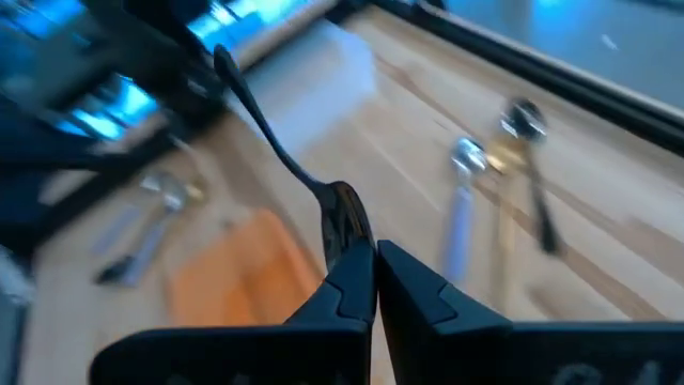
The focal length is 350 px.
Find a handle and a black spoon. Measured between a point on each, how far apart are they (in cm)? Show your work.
Handle: at (143, 256), depth ≈ 47.8 cm
Black spoon: at (331, 194), depth ≈ 13.6 cm
Gap in the image plane ≈ 29.3 cm
Depth gap = 47.8 - 13.6 = 34.2 cm
Straight-line distance = √(gap in the image plane² + depth gap²) = √(29.3² + 34.2²) = 45.0 cm
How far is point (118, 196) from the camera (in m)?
0.589
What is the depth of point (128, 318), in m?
0.430
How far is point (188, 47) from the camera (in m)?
0.570
